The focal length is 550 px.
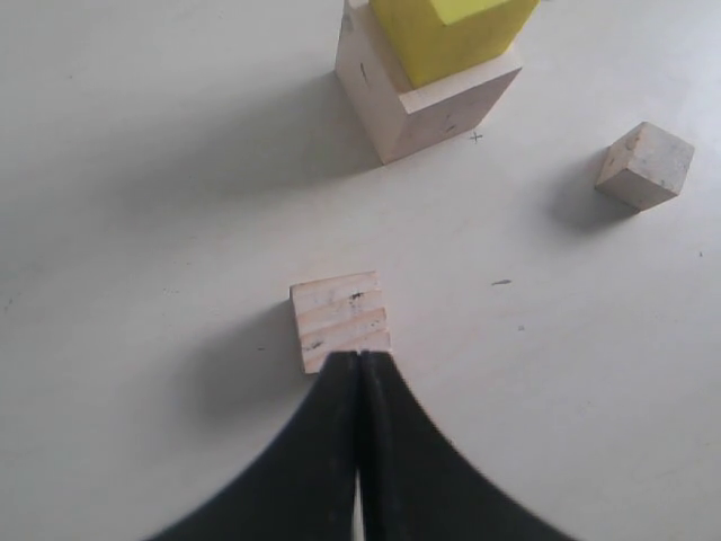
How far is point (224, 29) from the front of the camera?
39.1cm

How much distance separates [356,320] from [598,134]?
0.24 meters

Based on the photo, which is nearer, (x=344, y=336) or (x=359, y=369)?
(x=359, y=369)

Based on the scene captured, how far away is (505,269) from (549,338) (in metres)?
0.05

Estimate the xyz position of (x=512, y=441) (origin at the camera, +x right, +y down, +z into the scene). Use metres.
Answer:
(0.096, 0.122, 0.348)

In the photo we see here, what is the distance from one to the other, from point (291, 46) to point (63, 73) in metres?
0.15

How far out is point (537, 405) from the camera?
14.00 inches

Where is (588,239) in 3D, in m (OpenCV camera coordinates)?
(0.160, -0.004, 0.388)

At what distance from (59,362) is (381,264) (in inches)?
7.91

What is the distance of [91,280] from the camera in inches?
13.36

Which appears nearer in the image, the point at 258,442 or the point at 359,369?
the point at 359,369

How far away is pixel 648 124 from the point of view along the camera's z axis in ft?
1.22

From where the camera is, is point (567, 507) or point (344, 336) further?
point (567, 507)

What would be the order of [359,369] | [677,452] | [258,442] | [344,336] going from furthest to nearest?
[677,452]
[258,442]
[344,336]
[359,369]

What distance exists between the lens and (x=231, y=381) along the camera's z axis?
0.34 metres

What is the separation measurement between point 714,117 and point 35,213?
18.99 inches

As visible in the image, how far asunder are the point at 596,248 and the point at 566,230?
0.079 ft

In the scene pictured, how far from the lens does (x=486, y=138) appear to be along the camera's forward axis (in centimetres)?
39.7

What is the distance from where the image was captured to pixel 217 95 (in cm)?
37.9

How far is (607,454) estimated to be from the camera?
0.35 m

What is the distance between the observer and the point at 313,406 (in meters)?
0.09

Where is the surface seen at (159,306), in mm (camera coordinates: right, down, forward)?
(-122, 37, 340)

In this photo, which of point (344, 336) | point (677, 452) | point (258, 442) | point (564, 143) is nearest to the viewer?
point (344, 336)
